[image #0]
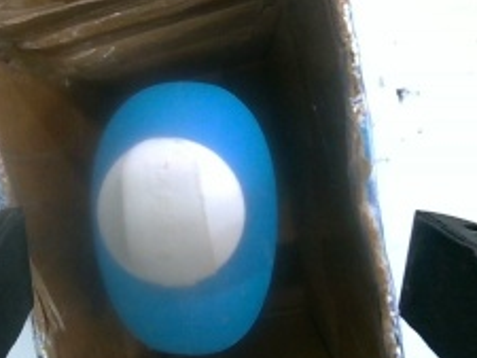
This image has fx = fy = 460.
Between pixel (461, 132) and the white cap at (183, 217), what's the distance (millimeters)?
251

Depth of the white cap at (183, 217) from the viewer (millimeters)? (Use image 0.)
92

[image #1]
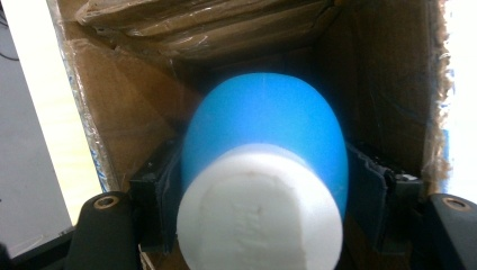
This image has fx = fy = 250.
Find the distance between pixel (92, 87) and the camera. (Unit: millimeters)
80

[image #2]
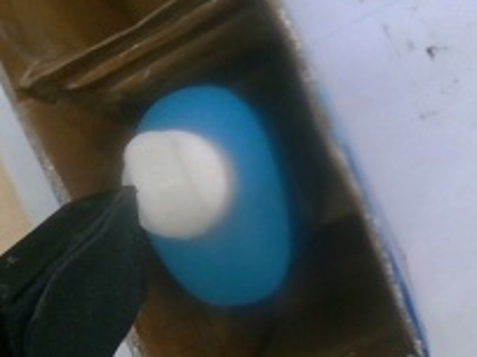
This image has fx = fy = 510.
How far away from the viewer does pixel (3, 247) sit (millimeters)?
418

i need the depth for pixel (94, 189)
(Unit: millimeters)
216

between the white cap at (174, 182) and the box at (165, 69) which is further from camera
box

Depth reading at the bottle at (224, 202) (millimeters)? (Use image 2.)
158

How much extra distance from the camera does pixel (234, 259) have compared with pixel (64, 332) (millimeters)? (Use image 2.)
104

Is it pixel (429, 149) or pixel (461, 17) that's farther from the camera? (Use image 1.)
pixel (461, 17)

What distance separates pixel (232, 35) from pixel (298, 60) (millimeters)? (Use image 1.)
95

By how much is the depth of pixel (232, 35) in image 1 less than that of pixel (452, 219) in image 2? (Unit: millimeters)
185

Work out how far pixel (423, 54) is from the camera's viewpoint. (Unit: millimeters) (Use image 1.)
63

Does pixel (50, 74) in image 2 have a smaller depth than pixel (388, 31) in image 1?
no

